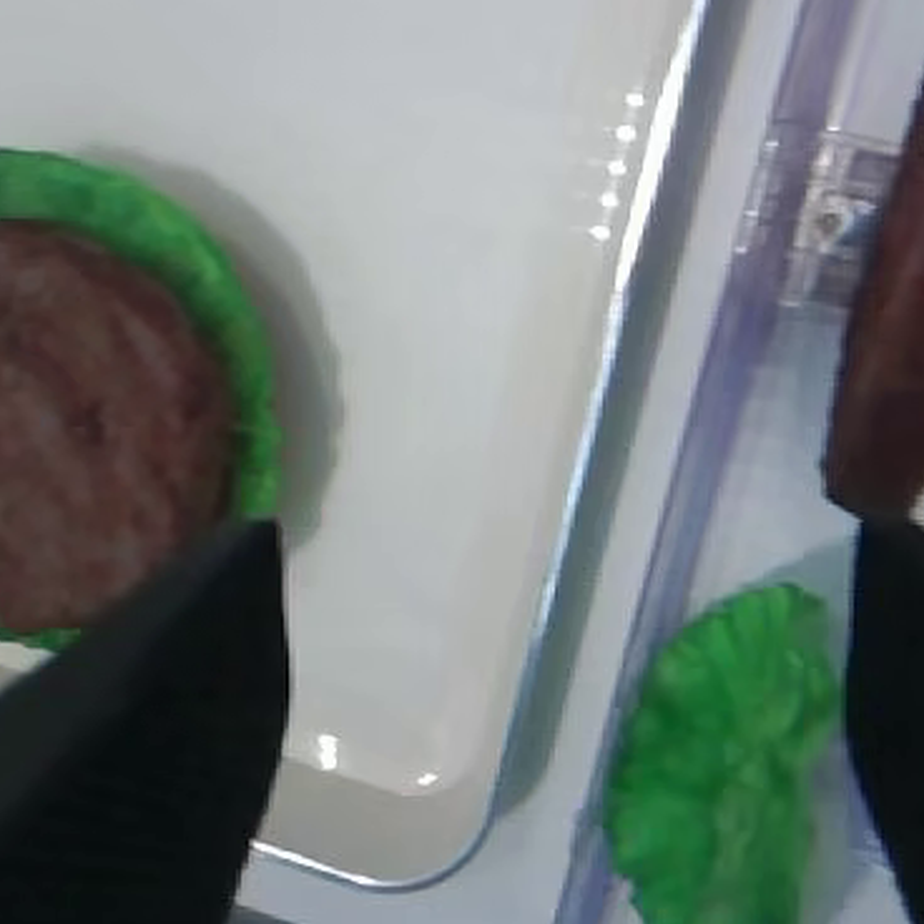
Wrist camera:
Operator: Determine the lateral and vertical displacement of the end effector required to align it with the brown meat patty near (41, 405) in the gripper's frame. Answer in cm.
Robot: The gripper should go 11 cm left and 4 cm down.
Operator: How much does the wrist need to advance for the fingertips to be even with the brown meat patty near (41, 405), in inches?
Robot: About 5 in.
